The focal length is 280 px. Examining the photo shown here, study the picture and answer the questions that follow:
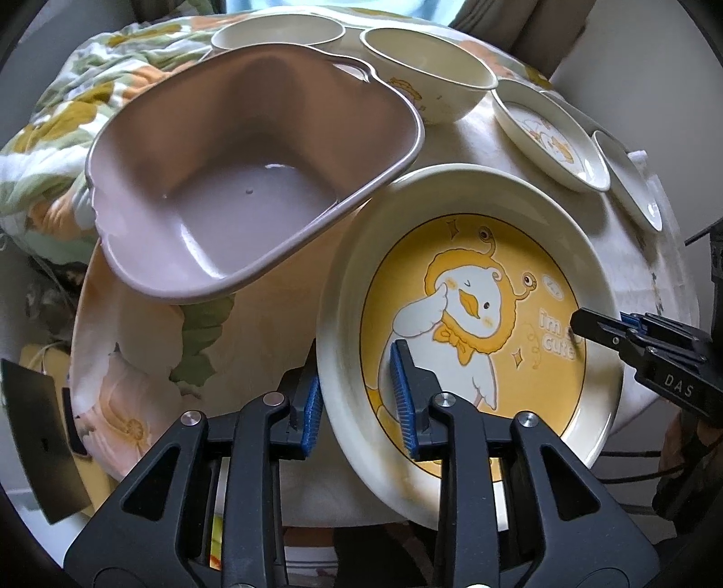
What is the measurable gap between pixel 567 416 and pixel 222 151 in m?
0.286

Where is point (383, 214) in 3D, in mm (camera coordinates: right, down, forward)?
(10, -29, 126)

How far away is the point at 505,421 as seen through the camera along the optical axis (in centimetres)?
7.0

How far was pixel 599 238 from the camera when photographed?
20.7cm

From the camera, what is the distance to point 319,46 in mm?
147

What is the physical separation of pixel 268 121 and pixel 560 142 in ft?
1.104

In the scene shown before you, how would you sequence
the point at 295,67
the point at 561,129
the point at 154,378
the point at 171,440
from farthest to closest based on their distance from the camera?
the point at 561,129, the point at 295,67, the point at 154,378, the point at 171,440

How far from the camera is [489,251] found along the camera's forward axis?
0.517 feet

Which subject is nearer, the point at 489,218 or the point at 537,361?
the point at 537,361

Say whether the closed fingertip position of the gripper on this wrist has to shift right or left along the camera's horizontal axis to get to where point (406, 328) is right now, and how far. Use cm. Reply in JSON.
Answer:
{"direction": "right", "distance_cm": 2.2}

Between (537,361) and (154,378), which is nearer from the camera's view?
(154,378)

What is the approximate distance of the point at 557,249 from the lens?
0.530 ft

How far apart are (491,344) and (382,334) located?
0.203ft

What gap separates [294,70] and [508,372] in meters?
0.223

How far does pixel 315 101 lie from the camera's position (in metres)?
0.146

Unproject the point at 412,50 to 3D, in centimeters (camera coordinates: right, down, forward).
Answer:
(4.6, -20.9, 19.1)

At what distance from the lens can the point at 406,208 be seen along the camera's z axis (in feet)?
0.452

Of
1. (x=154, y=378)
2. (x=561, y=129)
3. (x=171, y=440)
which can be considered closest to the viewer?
(x=171, y=440)

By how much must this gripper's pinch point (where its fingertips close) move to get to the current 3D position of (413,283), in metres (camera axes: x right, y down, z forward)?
(0.027, -0.031, 0.011)

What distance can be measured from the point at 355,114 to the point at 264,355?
135mm

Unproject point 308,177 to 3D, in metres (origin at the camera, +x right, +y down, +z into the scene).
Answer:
(-0.033, -0.061, 0.162)

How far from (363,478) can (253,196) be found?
153 mm

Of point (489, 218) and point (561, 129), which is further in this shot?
point (561, 129)

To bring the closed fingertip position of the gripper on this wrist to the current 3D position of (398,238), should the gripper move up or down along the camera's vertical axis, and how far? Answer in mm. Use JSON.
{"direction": "up", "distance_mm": 55}

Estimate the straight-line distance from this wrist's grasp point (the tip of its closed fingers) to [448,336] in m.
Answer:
0.044

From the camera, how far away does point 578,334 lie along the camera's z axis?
14.3 centimetres

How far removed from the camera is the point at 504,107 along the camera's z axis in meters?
0.200
